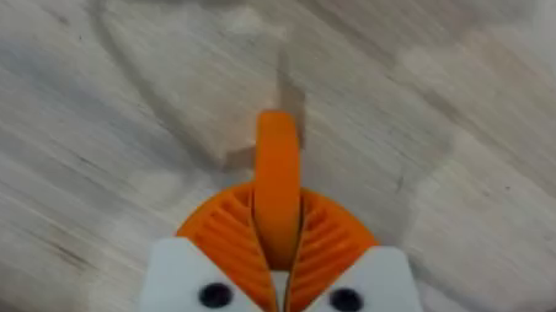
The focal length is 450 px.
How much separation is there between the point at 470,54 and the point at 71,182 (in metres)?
0.231

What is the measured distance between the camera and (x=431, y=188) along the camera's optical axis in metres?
0.266

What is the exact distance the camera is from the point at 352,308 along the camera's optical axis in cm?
13.6

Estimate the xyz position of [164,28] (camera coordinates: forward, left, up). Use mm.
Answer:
(230, 58, 64)

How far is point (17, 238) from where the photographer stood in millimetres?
270

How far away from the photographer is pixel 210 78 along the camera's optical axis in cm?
23.9

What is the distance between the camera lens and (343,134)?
0.253 metres

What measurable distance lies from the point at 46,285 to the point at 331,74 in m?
0.221

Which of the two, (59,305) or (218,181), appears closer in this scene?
(218,181)

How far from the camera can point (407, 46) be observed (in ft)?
0.775

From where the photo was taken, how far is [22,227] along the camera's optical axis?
26.8cm

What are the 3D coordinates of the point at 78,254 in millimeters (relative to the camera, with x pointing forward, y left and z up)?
(275, 124, -62)

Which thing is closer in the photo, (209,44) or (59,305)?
(209,44)

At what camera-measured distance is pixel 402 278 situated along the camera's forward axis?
0.146 metres

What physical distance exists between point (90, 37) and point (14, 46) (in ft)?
0.131

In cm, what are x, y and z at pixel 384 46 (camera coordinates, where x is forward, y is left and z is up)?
(23.6, -5.5, 5.7)

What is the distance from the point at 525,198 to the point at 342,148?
11.6 cm

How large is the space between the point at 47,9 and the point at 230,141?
113 mm

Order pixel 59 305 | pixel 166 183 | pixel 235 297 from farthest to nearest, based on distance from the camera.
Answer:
1. pixel 59 305
2. pixel 166 183
3. pixel 235 297

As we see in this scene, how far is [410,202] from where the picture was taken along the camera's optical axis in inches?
10.57

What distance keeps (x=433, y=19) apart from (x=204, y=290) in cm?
17.8

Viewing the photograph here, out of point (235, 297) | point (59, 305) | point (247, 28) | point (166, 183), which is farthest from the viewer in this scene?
point (59, 305)

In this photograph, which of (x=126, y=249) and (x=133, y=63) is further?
(x=126, y=249)
